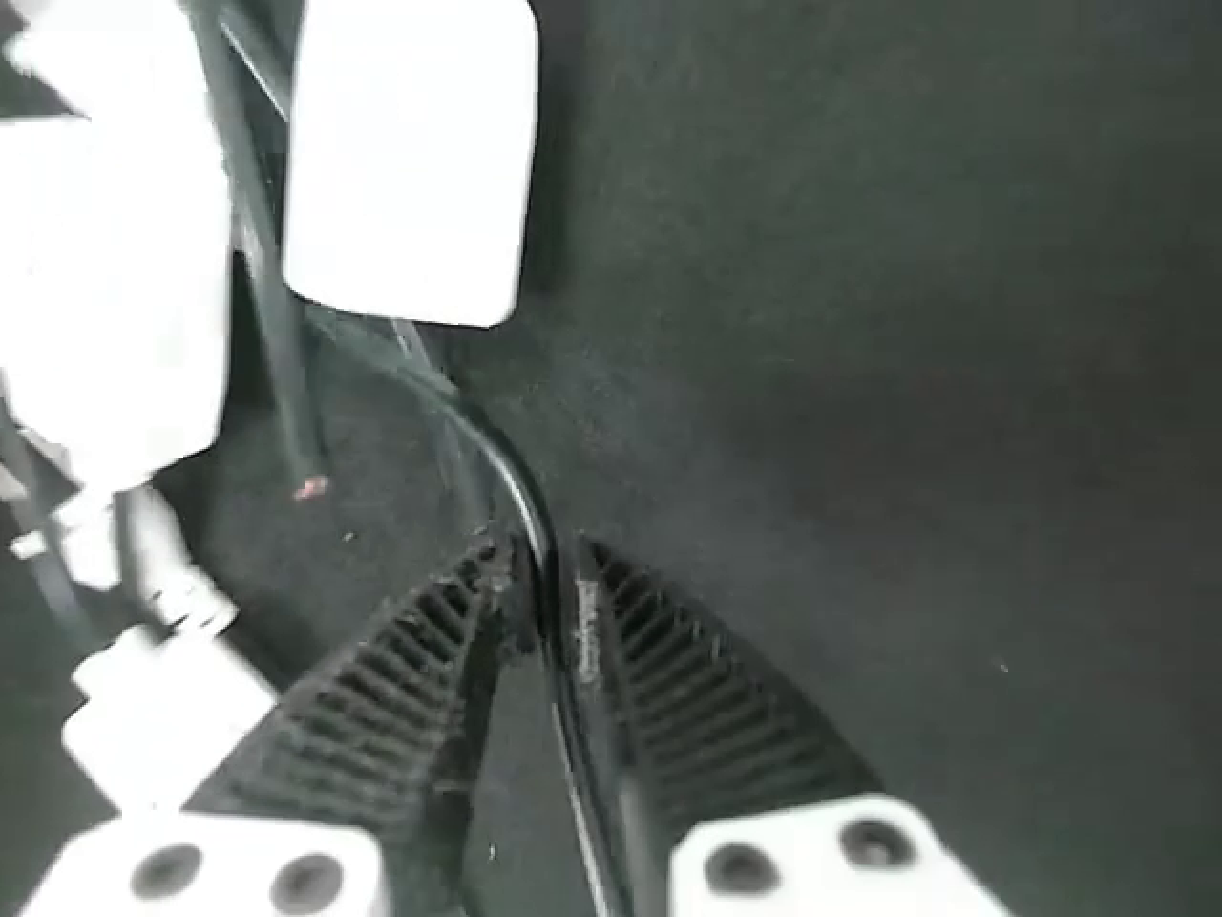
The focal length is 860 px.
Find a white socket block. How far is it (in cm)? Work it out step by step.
Location: (411, 153)
Opposite edges: (289, 146), (531, 166)
Size in pixels = √((531 - 289)² + (166 - 146)²) = 243 px
Actual size ≈ 3.8 cm
Depth = focal length × actual size / size in pixels = 860 × 3.8 / 243 = 13.4 cm
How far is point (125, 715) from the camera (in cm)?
17.2
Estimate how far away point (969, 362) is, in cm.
14.8
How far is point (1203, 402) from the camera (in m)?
0.149
